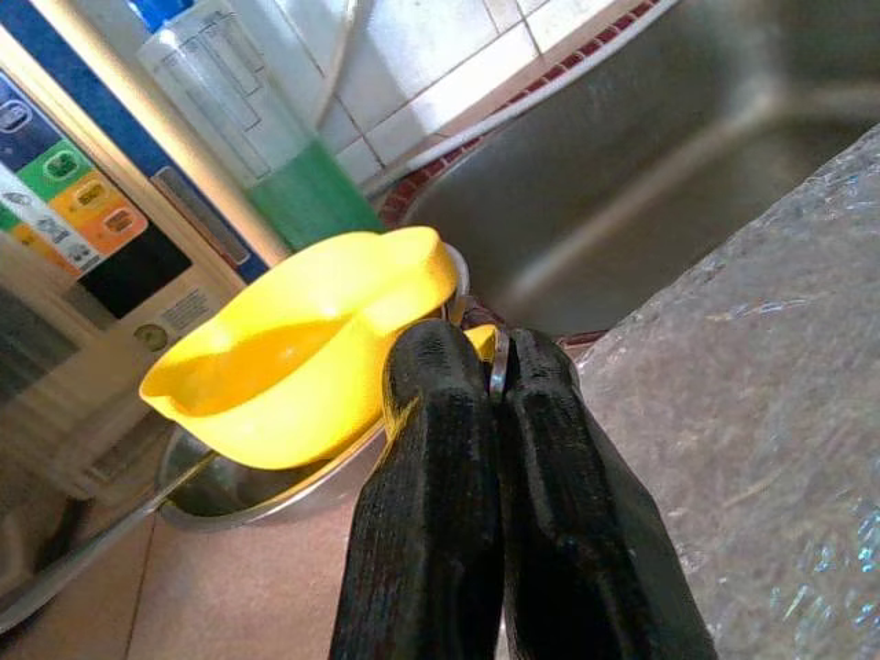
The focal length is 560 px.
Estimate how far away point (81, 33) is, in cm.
28.8
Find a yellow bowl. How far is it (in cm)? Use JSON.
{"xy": [257, 415], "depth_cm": 18.6}
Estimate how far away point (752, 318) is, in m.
0.152
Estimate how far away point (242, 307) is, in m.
0.277
